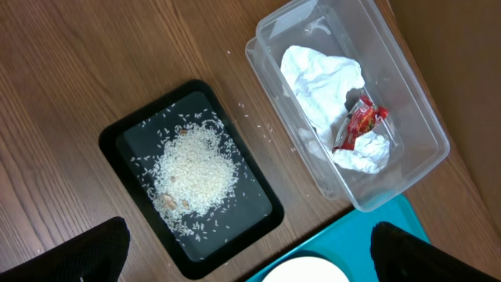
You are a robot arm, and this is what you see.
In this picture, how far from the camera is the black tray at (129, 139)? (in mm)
Depth: 408 mm.
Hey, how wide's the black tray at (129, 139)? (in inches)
Roughly 7.9 in.
